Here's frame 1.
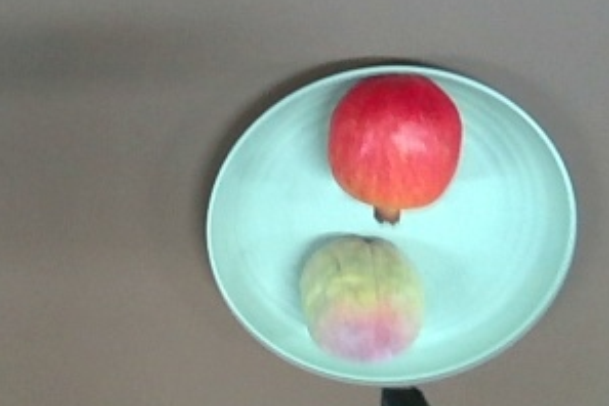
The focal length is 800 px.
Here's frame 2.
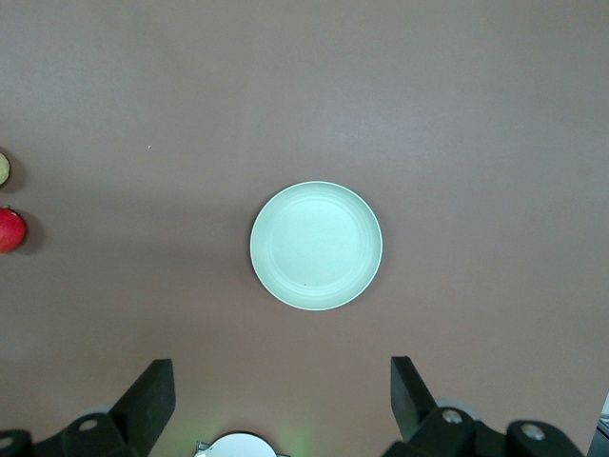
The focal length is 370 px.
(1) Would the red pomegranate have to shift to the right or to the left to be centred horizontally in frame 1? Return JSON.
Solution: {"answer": "left"}
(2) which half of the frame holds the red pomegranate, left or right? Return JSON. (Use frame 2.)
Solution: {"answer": "left"}
